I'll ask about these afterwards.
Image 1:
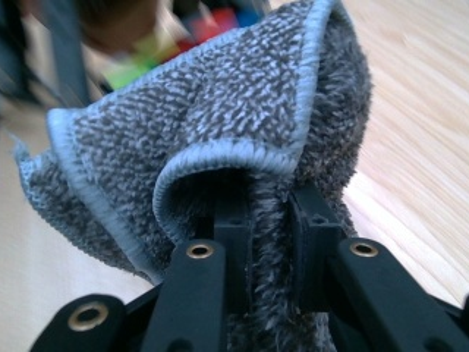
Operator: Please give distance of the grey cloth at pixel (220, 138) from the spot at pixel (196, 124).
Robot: About 8mm, straight-line.
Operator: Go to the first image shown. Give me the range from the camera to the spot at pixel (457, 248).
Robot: The camera is 198mm from the spot at pixel (457, 248).
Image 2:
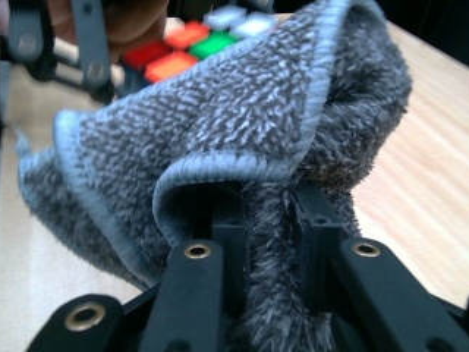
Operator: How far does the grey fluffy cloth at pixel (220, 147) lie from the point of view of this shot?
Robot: Around 75mm.
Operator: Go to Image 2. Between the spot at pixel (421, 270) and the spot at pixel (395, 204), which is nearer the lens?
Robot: Should be the spot at pixel (421, 270).
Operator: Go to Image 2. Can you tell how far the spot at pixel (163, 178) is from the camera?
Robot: Close to 78mm.
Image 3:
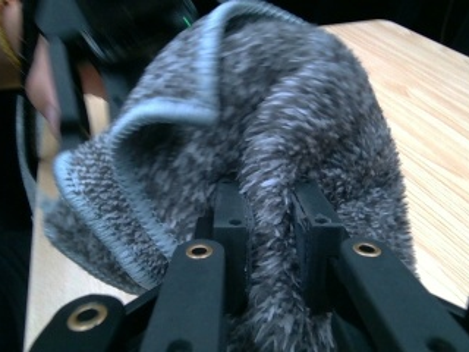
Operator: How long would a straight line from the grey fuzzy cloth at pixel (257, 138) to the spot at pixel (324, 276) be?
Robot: That's roughly 38mm.
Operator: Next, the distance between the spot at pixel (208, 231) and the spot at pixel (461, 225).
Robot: They're about 249mm apart.
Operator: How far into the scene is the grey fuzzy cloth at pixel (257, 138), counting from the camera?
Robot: That's 85mm.
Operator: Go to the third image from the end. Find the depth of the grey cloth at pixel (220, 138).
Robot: Somewhere near 75mm.
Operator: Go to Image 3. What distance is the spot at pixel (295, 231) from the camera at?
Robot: Roughly 83mm.
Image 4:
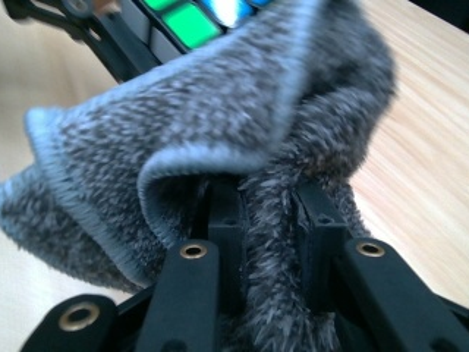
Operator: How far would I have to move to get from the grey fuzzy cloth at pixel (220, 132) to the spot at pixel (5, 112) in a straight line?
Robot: 253mm or so.
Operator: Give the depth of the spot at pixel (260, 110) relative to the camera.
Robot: That's 78mm.
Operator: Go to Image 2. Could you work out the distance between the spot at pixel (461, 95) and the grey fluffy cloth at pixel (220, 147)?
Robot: I get 456mm.
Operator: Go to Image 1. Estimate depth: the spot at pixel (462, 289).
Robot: Roughly 181mm.
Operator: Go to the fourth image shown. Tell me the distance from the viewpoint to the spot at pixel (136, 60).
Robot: Looks like 142mm.
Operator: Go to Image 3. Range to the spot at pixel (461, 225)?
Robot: I'd estimate 247mm.
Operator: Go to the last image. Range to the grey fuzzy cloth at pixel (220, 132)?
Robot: Its depth is about 77mm.
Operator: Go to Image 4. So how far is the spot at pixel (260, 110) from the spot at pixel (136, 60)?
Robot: Best guess: 88mm.
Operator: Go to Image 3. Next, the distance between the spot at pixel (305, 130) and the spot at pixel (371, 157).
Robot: Just about 30mm.
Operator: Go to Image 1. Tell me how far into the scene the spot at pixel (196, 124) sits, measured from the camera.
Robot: The depth is 79mm.
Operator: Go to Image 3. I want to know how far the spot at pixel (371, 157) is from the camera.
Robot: The camera is 101mm from the spot at pixel (371, 157).
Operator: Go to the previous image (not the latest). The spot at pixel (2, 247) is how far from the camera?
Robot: The depth is 297mm.
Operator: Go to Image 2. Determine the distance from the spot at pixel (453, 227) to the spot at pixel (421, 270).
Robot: About 59mm, straight-line.
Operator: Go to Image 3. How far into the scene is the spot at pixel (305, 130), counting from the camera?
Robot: The camera is 84mm from the spot at pixel (305, 130).
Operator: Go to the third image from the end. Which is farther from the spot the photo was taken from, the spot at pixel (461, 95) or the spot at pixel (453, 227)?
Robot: It would be the spot at pixel (461, 95).
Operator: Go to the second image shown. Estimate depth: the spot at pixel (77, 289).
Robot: Estimated at 185mm.
